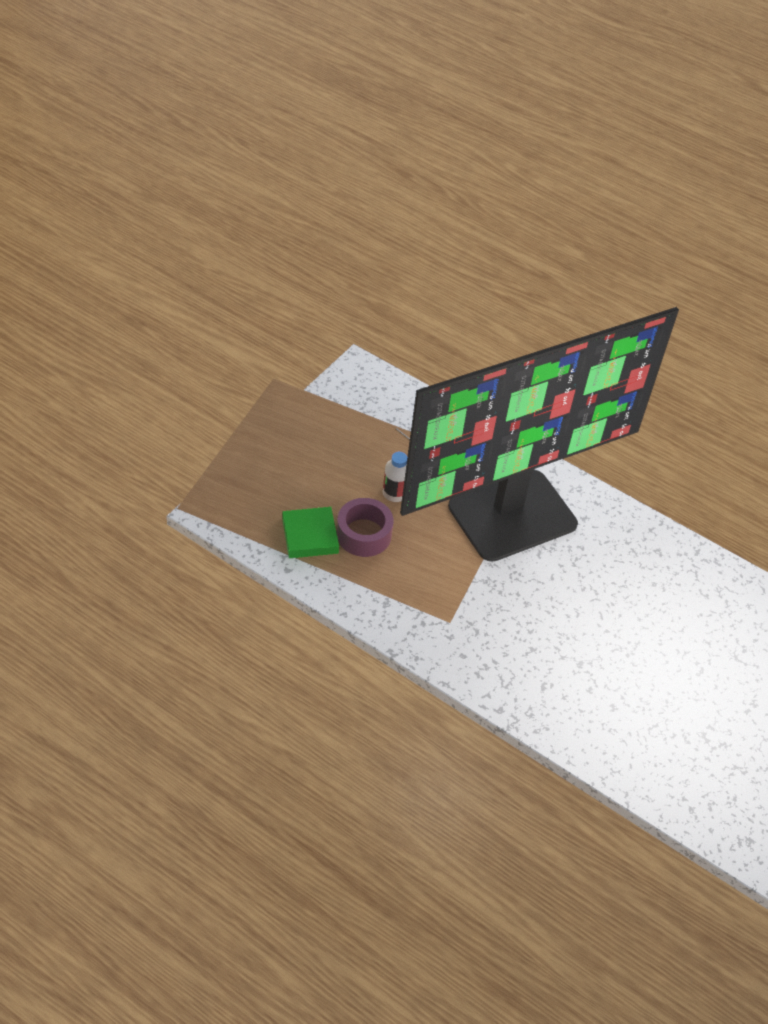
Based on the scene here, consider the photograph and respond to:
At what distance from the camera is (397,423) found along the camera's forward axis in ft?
8.892

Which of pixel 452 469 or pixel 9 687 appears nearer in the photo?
pixel 452 469

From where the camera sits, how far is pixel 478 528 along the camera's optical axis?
2.538 metres

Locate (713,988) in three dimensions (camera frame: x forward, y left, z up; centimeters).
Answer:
(295.4, -74.5, -107.8)

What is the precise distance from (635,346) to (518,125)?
2.909m

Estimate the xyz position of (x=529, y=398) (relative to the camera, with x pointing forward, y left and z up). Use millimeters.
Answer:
(2292, -255, 199)

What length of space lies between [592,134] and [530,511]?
9.358 ft

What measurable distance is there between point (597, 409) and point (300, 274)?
214.0 centimetres

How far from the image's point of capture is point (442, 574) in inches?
97.42

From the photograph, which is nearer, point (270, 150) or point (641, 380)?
point (641, 380)

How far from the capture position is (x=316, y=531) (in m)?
2.485

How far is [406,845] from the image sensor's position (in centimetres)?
311.6

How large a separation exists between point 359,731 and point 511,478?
3.508 feet

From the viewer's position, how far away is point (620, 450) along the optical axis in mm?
3969

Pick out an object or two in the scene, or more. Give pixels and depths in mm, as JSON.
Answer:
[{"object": "monitor", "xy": [528, 431], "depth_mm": 2370}]

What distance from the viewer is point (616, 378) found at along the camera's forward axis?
2376 mm

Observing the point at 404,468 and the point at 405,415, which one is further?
the point at 405,415

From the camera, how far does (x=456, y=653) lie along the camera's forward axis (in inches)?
93.15
